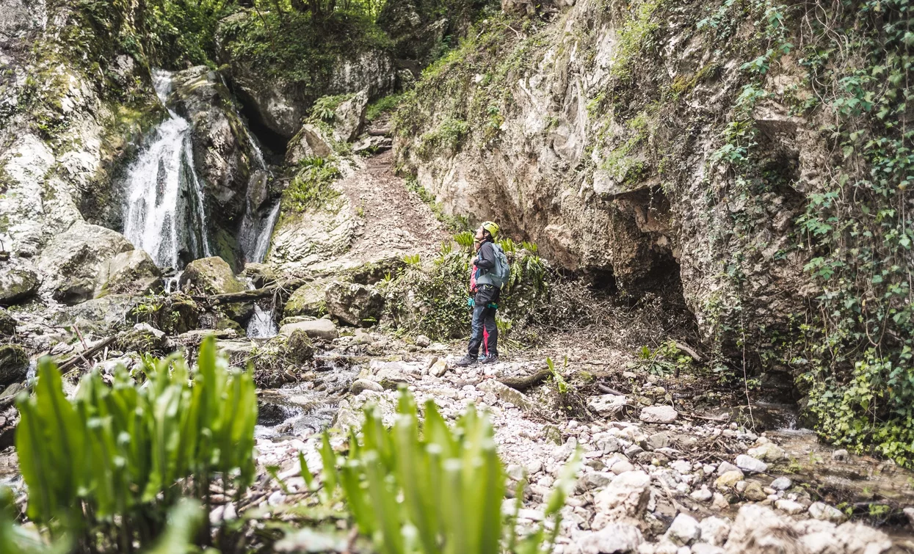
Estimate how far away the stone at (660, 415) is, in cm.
437.5
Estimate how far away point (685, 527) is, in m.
2.37
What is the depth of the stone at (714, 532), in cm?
231.1
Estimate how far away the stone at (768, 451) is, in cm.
357.2
